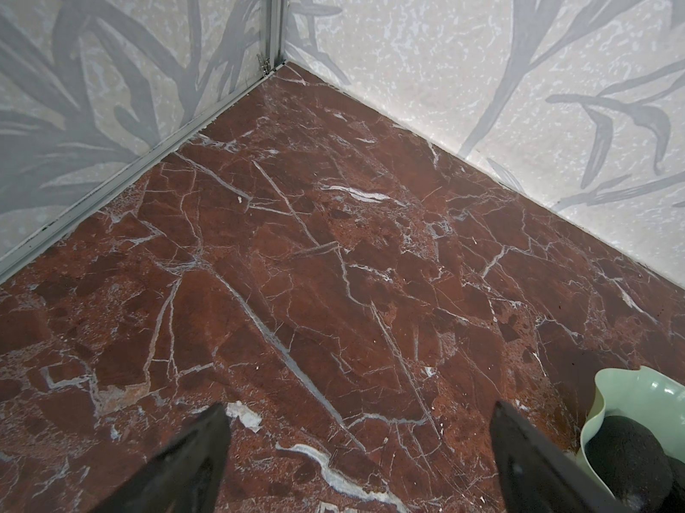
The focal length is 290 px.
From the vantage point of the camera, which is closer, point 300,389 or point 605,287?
point 300,389

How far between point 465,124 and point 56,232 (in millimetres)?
585

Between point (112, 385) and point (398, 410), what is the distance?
0.24 meters

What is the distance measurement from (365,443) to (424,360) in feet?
0.33

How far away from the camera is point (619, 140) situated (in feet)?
1.38

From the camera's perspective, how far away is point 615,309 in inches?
16.51

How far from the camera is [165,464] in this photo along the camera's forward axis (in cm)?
7.1

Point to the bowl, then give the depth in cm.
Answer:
(669, 413), 29.7 cm

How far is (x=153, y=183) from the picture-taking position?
0.33 metres

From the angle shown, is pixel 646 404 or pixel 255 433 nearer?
pixel 255 433

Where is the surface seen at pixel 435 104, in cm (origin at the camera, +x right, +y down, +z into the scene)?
(16.5, -24.9, 49.6)

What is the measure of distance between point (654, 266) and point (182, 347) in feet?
2.60

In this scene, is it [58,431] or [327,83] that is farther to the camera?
[327,83]

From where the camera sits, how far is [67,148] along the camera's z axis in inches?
12.43

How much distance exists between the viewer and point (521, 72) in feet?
1.36

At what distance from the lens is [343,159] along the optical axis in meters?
0.42

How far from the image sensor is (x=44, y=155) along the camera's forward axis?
30.0 centimetres

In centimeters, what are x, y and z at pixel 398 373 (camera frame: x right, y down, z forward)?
(5.9, 11.3, 29.4)
